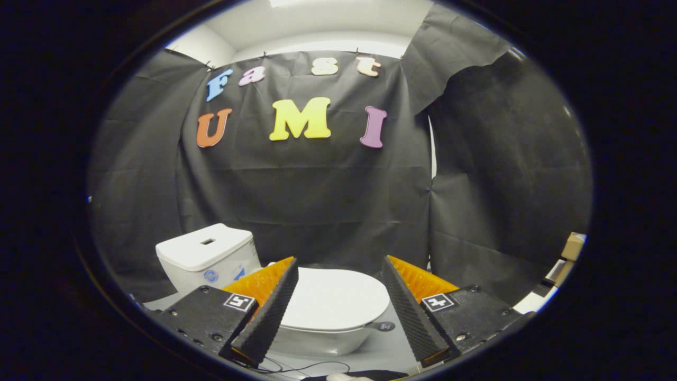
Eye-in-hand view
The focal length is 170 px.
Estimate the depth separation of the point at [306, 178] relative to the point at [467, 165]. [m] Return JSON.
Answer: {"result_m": 0.377}
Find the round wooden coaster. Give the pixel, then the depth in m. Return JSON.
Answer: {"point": null, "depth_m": null}
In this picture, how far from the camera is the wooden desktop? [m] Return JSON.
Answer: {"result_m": null}
